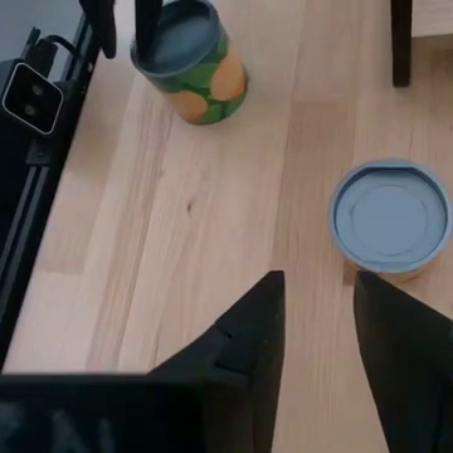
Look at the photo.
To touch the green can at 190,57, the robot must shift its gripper 2.8 in left, 2.5 in up and 7.2 in forward.
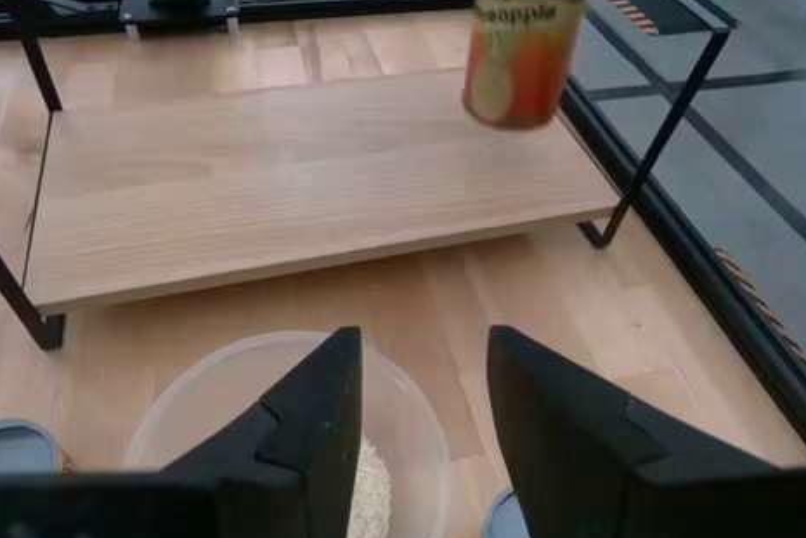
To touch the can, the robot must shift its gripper 2.9 in right, 2.1 in up and 10.4 in forward.
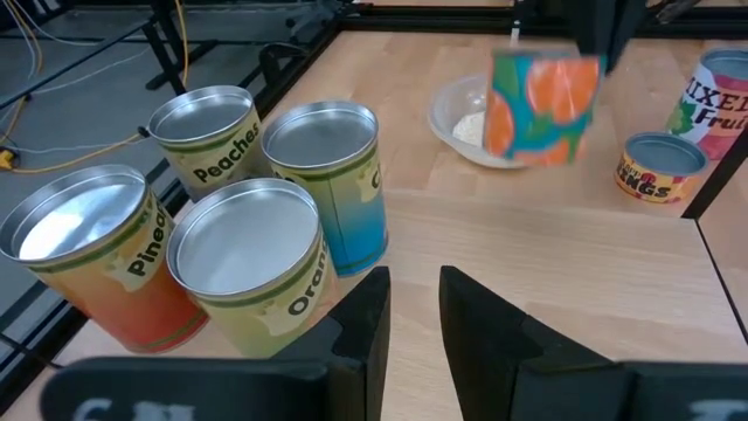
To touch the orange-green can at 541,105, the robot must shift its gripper 3.0 in right, 1.6 in up and 4.4 in forward.
